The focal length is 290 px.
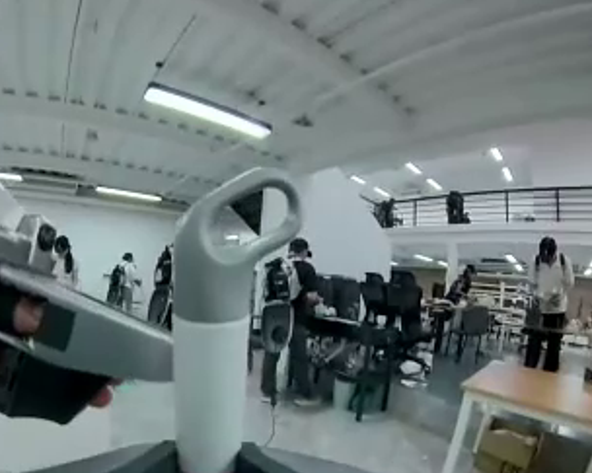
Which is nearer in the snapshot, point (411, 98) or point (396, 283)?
point (411, 98)

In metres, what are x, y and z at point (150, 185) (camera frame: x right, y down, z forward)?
(-2.299, -0.902, 4.413)

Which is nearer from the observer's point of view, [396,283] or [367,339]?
[367,339]

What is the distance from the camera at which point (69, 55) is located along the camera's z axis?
68.19 inches

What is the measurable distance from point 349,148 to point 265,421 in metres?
2.886

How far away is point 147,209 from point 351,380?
4469mm

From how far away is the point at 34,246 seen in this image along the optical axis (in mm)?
121

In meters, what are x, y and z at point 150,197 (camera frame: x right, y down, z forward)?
(-2.390, -0.734, 4.572)

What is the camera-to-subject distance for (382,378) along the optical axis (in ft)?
8.924

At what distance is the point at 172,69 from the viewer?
85.74 inches

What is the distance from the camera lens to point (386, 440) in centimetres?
204.5

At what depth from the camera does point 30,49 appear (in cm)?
153.0

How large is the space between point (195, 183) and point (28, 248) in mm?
5130

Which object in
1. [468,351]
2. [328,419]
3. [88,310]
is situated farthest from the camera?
[468,351]

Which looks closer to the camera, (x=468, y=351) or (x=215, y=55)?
(x=215, y=55)

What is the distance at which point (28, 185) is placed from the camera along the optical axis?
359.2 centimetres

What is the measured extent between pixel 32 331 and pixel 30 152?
485.8cm

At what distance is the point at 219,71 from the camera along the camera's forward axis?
227.3 cm

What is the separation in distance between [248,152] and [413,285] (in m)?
2.491

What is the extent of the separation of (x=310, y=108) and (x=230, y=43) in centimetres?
92.7

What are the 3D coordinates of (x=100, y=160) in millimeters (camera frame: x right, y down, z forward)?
(-2830, -1270, 3779)

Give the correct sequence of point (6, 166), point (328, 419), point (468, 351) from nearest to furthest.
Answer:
point (328, 419), point (6, 166), point (468, 351)

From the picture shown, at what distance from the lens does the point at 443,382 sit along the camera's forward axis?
280.9 cm
